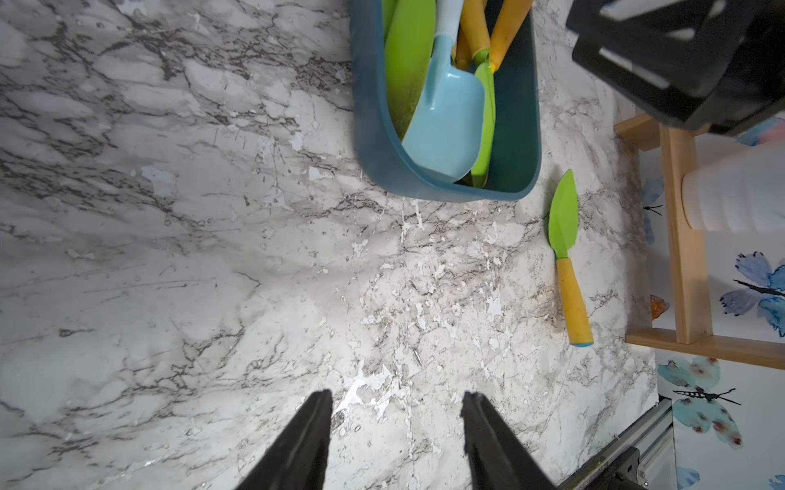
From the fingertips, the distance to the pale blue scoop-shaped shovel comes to 17.0 cm.
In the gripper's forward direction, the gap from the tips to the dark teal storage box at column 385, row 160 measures 12.1 cm.
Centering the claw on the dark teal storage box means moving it 0.6 cm left and 5.6 cm up.
